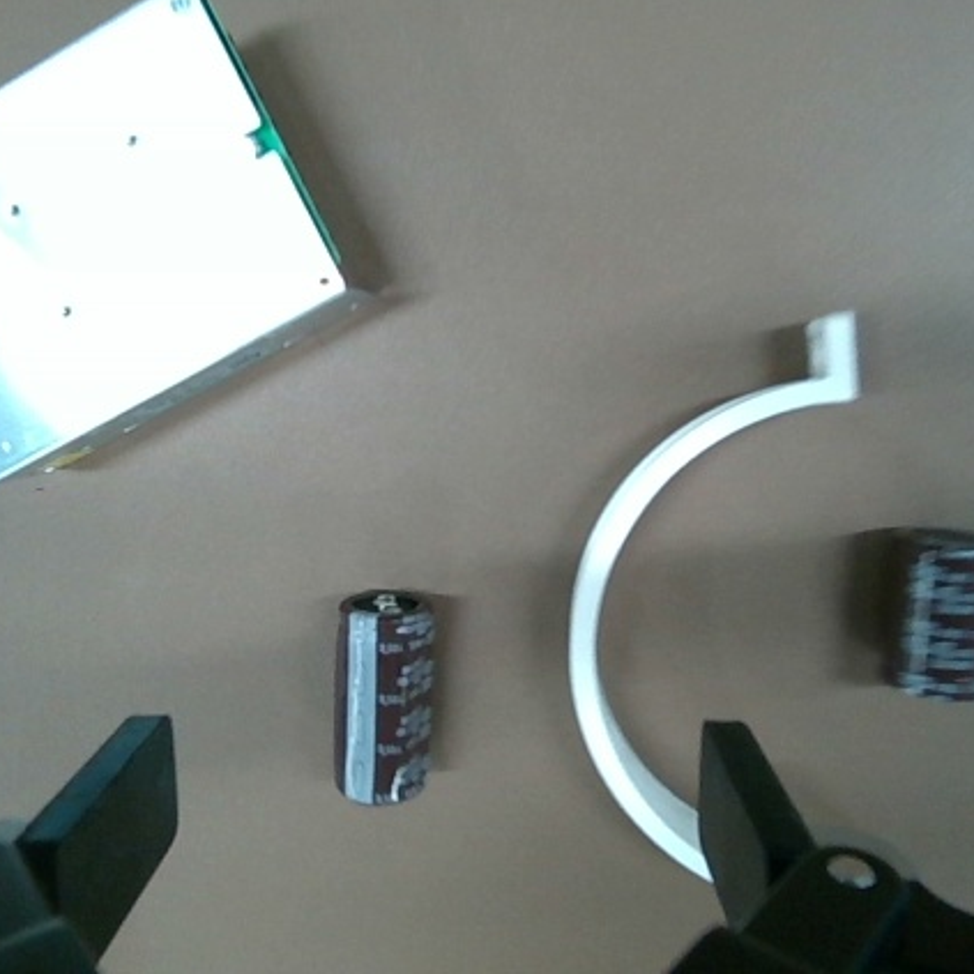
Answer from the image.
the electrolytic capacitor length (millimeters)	66
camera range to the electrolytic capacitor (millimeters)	275
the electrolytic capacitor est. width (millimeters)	32
